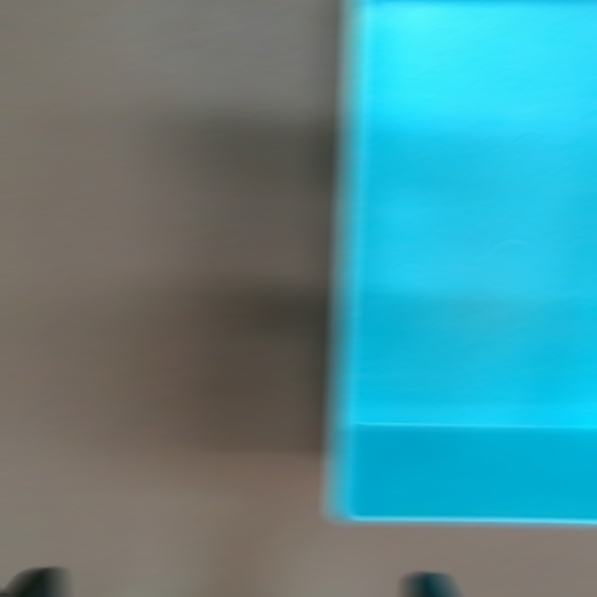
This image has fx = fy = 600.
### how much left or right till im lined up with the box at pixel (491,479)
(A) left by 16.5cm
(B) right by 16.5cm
B

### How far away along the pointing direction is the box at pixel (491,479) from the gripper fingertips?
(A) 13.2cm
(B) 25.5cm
B

